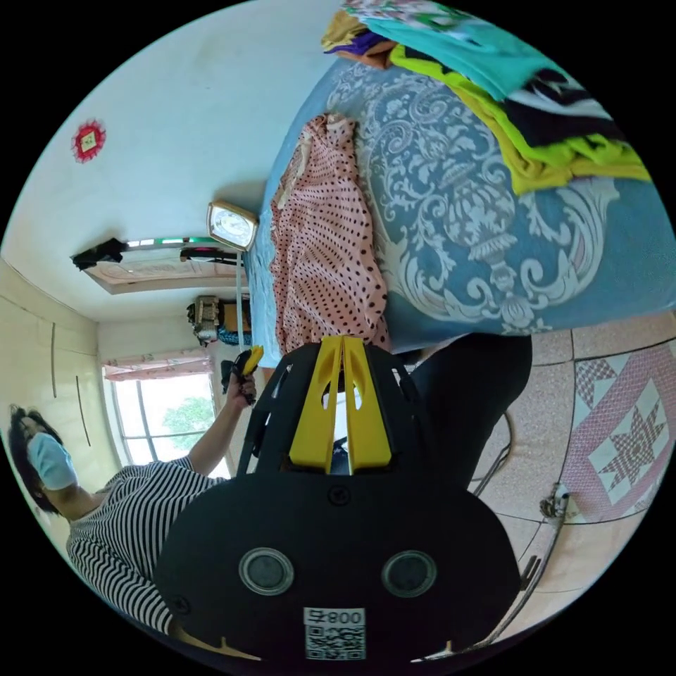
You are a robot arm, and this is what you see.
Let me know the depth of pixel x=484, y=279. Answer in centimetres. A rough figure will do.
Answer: Depth: 16 cm.
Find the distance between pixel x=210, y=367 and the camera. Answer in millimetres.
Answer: I'd say 3312 mm.
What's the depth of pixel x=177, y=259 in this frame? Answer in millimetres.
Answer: Roughly 1494 mm from the viewpoint.
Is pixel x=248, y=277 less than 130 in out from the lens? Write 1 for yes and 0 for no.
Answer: 1
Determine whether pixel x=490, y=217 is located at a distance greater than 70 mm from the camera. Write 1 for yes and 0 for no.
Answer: 1
